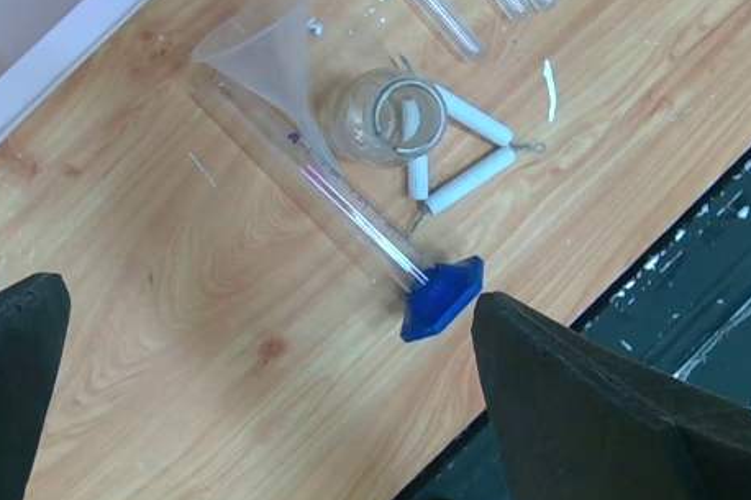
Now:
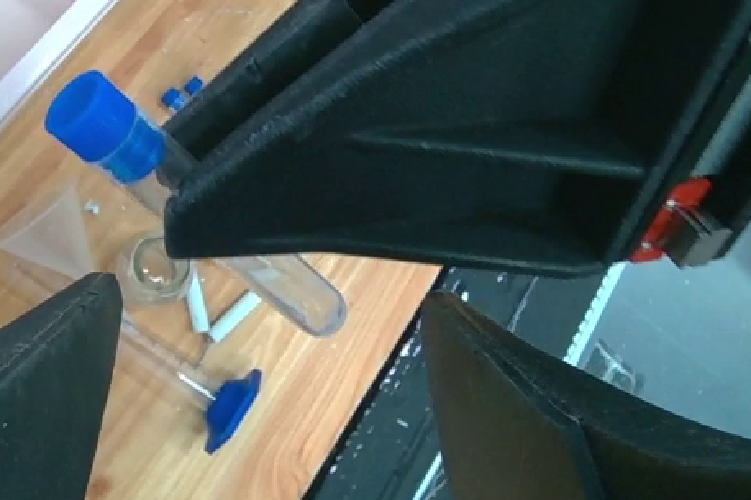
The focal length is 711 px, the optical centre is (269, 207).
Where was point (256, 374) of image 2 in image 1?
[477, 262]
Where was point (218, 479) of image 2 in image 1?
[403, 365]
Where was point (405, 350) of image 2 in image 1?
[652, 262]
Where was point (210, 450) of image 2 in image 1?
[407, 337]
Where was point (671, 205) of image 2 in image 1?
moved
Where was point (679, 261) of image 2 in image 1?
moved
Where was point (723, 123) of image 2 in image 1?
out of view
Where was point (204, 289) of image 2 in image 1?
[430, 152]
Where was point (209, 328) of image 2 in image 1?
[427, 196]
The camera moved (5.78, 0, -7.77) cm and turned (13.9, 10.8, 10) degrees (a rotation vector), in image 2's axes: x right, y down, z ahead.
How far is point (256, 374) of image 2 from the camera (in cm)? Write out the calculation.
Match in image 1: (477, 262)
Lens distortion: small
Without the rotation = (477, 262) rotated by (-13.9, -10.8, -10) degrees = (365, 410)
Parallax in x = 365 - 256 = 109 px
Pixels from centre = 365 - 269 = 96 px
Depth = (focal length × move right - pixels from centre × move ahead) / parallax = (711 × 5.78 - 96 × (-7.77)) / 109 = (4109.58 - (-745.92)) / 109 = 4855.5 / 109 = 44.5 cm
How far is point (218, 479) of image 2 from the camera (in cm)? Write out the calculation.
Match in image 1: (403, 365)
Lens distortion: small
Without the rotation = (403, 365) rotated by (-13.9, -10.8, -10) degrees = (316, 538)
Parallax in x = 316 - 218 = 98 px
Pixels from centre = 316 - 269 = 47 px
Depth = (focal length × move right - pixels from centre × move ahead) / parallax = (711 × 5.78 - 47 × (-7.77)) / 98 = (4109.58 - (-365.19)) / 98 = 4474.77 / 98 = 45.7 cm
